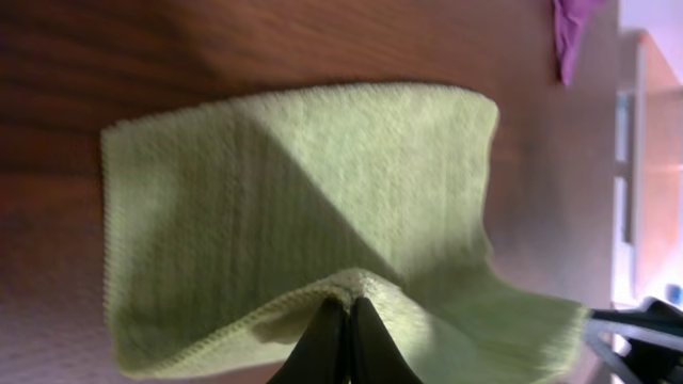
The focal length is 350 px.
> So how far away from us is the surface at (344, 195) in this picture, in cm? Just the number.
21.3
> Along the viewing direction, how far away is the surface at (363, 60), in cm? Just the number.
22.4
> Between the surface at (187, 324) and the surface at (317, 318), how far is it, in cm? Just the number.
10.1
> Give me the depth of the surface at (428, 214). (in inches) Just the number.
10.7
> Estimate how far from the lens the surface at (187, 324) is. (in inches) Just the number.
6.0
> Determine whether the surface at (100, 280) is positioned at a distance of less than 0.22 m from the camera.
yes
